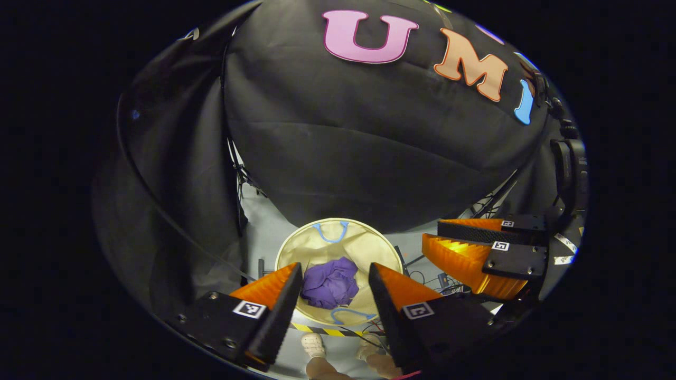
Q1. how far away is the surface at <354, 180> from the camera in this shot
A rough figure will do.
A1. It's 61 centimetres away.

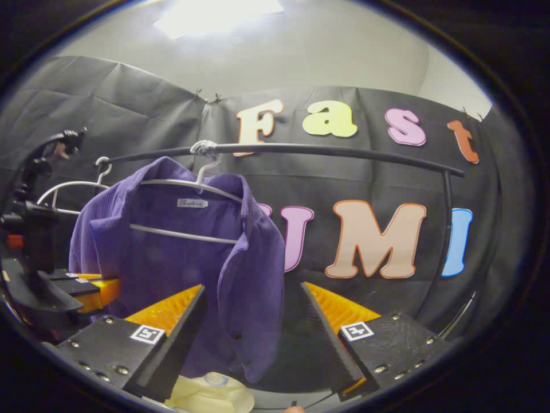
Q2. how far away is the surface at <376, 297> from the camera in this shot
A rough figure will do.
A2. It's 51 centimetres away.

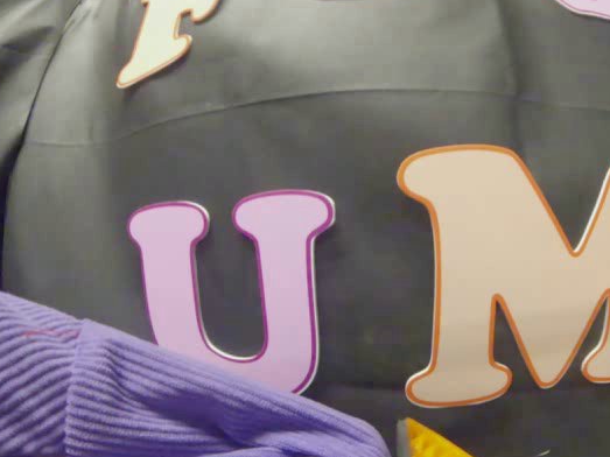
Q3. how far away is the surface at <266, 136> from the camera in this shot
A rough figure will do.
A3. It's 43 centimetres away.

